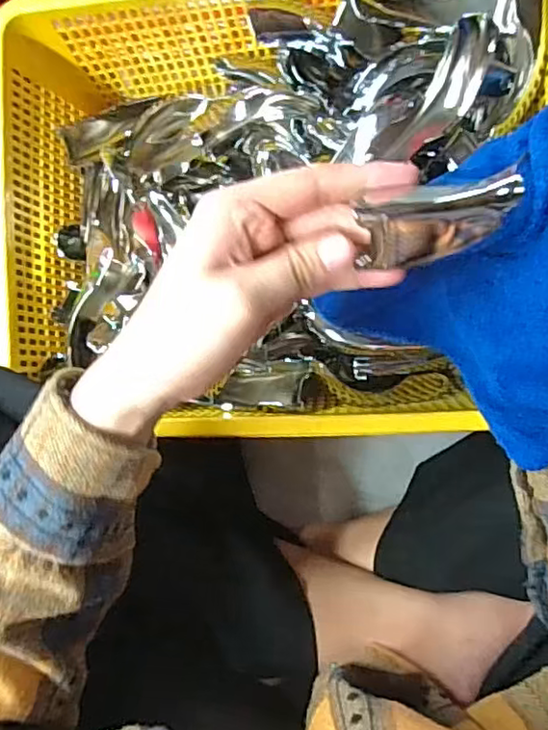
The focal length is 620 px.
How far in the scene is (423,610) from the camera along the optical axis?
429 millimetres

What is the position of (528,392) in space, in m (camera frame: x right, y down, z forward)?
(0.121, 0.013, 0.297)

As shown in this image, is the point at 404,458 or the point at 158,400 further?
the point at 404,458

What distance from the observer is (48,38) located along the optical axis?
0.438 metres

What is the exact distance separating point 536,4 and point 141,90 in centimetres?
30.2

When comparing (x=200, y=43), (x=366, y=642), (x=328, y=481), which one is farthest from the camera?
(x=328, y=481)

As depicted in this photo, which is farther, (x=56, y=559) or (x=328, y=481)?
(x=328, y=481)

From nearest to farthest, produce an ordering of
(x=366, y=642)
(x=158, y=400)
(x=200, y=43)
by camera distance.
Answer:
(x=158, y=400), (x=366, y=642), (x=200, y=43)

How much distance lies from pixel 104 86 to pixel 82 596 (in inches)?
15.64

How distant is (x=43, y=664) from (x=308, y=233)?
9.92 inches

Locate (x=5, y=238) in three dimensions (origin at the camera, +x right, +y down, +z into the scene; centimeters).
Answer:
(-18.6, -8.7, 42.0)

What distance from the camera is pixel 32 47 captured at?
0.450m

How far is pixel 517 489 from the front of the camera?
0.334 m

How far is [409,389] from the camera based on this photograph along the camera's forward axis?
44.4cm

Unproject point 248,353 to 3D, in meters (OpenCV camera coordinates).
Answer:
(-0.017, -0.007, 0.409)

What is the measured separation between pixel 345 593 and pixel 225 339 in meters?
0.249

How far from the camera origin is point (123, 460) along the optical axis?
0.969 ft

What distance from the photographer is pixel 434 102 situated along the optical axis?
1.308 feet

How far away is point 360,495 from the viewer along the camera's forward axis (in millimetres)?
514

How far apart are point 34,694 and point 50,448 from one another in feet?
0.458

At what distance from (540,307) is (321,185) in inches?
4.50

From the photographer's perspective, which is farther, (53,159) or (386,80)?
(53,159)

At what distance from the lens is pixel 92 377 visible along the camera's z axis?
0.942 ft
